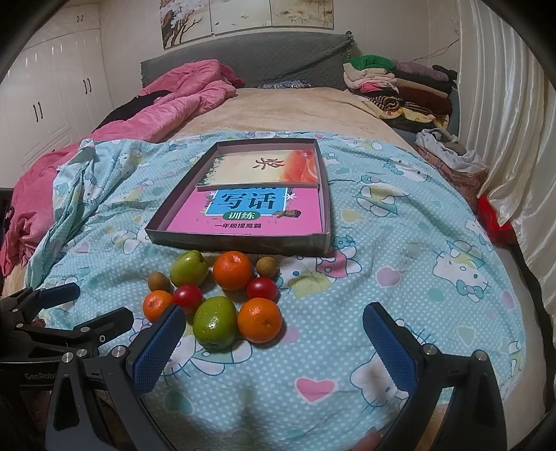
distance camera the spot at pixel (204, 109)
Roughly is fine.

89 cm

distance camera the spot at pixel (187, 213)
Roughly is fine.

30 cm

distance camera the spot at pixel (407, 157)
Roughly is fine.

41 cm

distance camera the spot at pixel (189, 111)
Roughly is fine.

78 cm

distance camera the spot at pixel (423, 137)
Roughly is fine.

106 cm

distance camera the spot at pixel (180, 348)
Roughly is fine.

17 cm

